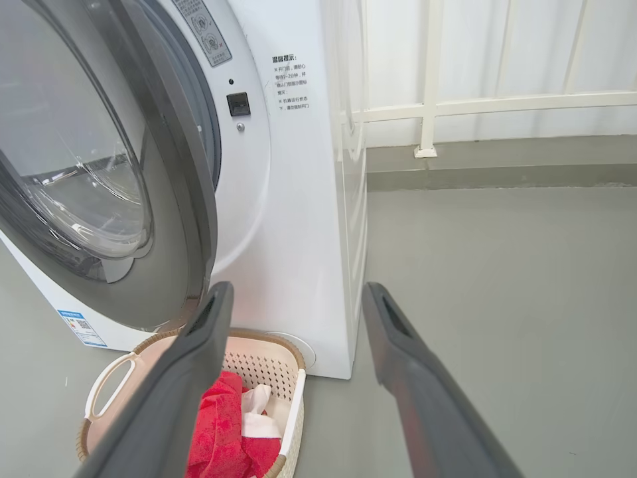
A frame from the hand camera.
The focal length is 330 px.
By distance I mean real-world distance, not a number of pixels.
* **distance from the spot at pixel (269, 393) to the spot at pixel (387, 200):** 31 in
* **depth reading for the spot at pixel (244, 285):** 18 in
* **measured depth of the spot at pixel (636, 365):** 22 in
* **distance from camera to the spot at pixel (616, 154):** 41 in
